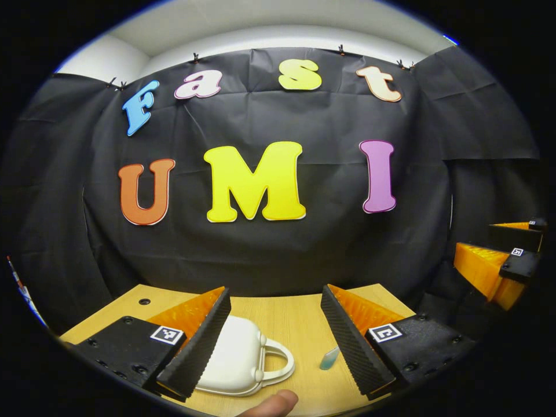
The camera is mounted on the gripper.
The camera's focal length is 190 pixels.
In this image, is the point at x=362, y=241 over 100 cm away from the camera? No.
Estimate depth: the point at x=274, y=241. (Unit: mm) About 603 mm.
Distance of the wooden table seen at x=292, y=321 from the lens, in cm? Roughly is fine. About 47 cm.
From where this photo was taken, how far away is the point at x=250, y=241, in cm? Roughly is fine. About 60 cm.
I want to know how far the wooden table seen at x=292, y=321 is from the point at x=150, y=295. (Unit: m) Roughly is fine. About 0.58 m.
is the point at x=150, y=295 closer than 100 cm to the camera Yes.
